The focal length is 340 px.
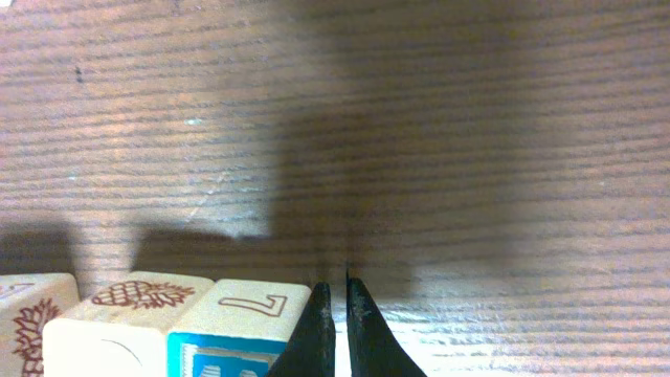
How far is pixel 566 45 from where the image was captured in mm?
90

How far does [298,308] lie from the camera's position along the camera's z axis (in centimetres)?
9.1

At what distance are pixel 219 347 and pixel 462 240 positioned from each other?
0.230 ft

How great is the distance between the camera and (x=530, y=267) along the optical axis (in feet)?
0.32

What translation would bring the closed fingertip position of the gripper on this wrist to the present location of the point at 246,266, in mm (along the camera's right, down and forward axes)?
(-26, -10, 10)

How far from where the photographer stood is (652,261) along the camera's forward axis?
0.310 ft

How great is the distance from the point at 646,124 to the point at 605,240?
3.3cm

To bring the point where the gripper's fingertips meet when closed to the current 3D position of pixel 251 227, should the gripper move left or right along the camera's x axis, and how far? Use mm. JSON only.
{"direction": "left", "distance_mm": 24}

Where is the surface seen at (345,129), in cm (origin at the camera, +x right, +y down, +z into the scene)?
(0.4, -1.6, 9.7)

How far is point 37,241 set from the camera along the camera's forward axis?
10.9 cm

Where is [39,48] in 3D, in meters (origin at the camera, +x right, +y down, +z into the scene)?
(-0.088, -0.041, 0.101)

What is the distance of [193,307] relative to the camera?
0.09 m

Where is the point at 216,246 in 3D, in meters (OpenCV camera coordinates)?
(-0.036, 0.018, 0.104)

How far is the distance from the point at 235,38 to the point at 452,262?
9.0 centimetres

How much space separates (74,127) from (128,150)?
0.060ft

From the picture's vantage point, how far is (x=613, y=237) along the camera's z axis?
95 mm

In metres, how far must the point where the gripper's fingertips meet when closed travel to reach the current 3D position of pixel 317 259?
0.02

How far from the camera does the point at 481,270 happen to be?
0.10m

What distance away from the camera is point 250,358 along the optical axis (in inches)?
3.02

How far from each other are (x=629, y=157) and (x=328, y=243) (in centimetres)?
8.7

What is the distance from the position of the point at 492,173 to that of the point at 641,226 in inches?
1.72
